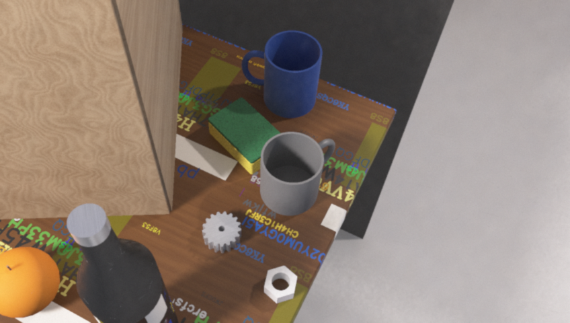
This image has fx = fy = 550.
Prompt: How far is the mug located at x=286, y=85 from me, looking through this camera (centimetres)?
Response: 81.3

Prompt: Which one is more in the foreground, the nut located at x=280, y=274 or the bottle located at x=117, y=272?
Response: bottle

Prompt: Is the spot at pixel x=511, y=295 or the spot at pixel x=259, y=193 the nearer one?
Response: spot at pixel x=259, y=193

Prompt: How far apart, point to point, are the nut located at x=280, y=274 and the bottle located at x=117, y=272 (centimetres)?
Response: 27.9

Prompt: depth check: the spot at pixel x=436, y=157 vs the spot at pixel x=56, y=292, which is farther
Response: spot at pixel x=436, y=157

